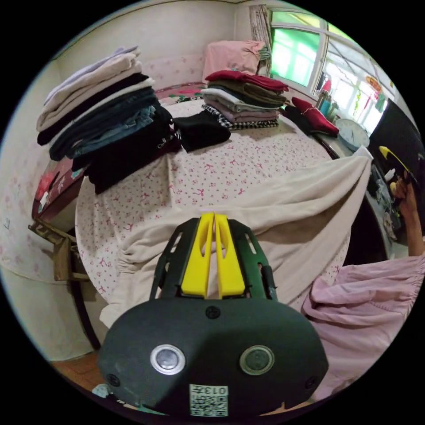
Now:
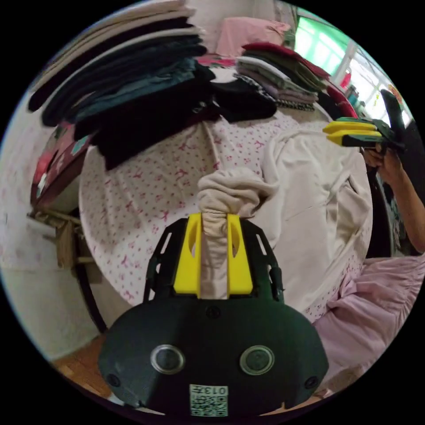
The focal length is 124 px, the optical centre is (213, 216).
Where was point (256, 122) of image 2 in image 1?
[210, 148]
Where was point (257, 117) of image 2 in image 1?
[213, 143]
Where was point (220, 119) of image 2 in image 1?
[180, 150]
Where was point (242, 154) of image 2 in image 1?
[192, 177]
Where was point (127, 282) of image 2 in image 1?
[102, 278]
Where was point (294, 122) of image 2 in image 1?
[250, 141]
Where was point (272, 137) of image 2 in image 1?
[222, 159]
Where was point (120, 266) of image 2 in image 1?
[98, 265]
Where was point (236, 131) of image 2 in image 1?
[191, 158]
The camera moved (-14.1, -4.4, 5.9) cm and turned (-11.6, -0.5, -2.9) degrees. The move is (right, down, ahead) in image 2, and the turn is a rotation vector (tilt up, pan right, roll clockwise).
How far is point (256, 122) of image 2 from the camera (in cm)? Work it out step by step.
In image 1: (210, 148)
Lens distortion: too large to triangulate
Depth by eye ≈ 34.8 cm
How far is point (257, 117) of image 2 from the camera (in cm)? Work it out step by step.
In image 1: (213, 143)
Lens distortion: too large to triangulate
Depth by eye ≈ 34.4 cm
